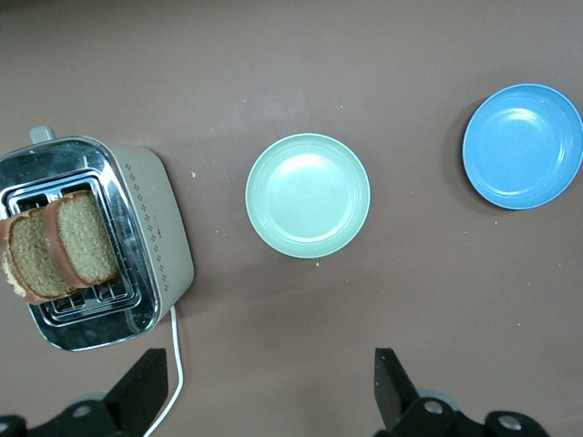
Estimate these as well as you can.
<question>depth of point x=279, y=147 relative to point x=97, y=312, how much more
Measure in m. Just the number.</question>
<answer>0.138</answer>
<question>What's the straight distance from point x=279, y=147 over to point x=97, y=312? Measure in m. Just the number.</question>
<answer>0.338</answer>
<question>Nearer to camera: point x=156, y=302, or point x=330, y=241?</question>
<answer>point x=156, y=302</answer>
